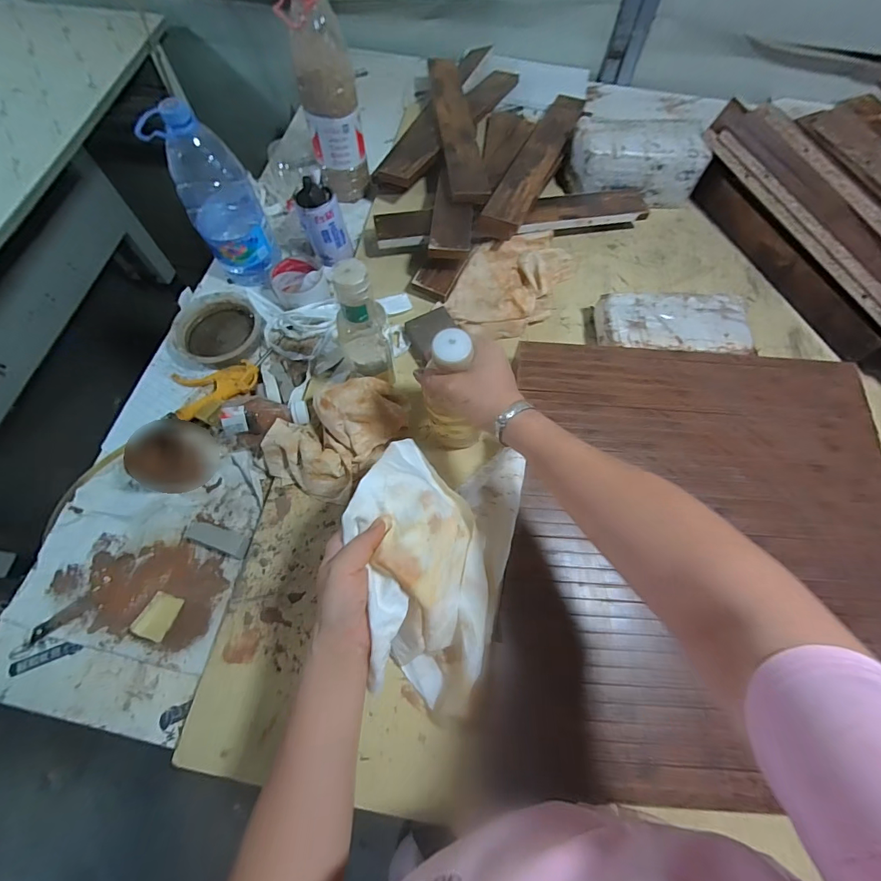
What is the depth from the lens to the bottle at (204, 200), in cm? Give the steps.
Opposite edges: (157, 103), (269, 278)
Real size parallel to the image plane ≈ 30.6 cm
Size in the image = √((269 − 157)² + (278 − 103)²) = 208 px
Focal length ≈ 410 px
Distance from the camera = focal length × real size ÷ size in the image = 410 × 30.6 ÷ 208 = 60.3 cm
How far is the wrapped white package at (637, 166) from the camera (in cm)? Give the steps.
Opposite edges: (568, 155), (709, 162)
Real size parallel to the image plane ≈ 25.5 cm
Size in the image = √((709 − 568)² + (162 − 155)²) = 141 px
Distance from the camera = focal length × real size ÷ size in the image = 410 × 25.5 ÷ 141 = 74.1 cm
